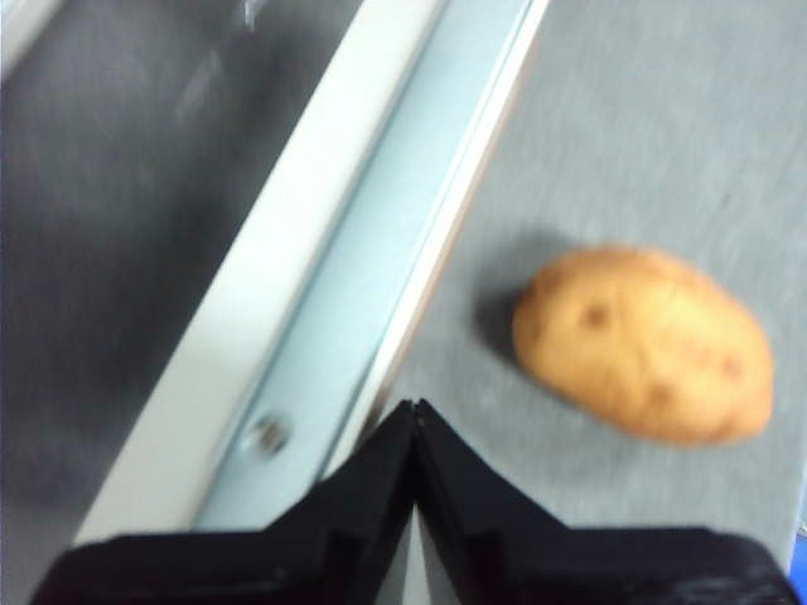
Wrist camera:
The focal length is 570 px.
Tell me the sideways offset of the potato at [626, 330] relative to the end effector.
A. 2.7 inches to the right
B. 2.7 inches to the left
A

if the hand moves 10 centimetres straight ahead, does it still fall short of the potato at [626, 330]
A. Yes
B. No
B

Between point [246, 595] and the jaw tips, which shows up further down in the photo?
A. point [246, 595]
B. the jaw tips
A

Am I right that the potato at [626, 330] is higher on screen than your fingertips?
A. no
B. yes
B

